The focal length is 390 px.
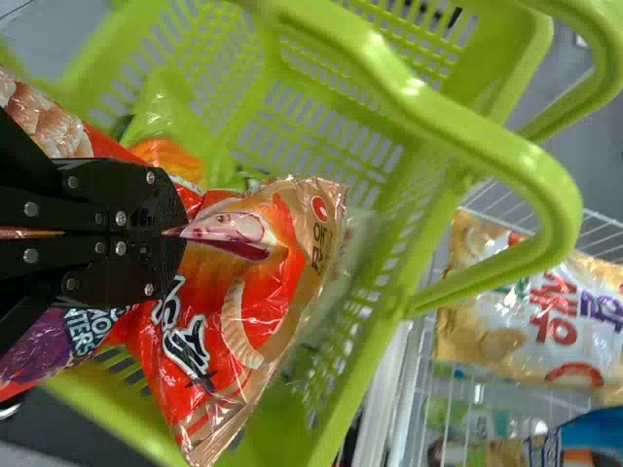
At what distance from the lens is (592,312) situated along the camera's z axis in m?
0.400

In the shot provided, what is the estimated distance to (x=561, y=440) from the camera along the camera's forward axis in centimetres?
34.7

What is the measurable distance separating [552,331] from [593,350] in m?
0.040

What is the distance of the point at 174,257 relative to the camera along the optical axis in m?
0.161

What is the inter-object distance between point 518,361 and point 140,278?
384mm

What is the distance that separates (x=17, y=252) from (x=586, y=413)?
0.454m

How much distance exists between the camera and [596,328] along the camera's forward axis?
0.391 meters

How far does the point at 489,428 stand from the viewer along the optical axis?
22.17 inches

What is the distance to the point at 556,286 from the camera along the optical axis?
0.412 m

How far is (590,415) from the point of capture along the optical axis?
35.3cm

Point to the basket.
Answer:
[340, 84]

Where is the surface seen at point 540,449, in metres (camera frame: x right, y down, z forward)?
(0.207, 0.202, 0.350)

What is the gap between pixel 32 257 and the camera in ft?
0.326

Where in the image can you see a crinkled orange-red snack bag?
[219,321]

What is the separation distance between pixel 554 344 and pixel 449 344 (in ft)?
0.343

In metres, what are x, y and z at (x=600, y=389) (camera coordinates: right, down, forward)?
(0.278, 0.156, 0.372)

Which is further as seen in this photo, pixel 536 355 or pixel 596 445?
pixel 536 355

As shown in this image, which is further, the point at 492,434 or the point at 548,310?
the point at 492,434

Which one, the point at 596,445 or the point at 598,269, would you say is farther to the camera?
the point at 598,269
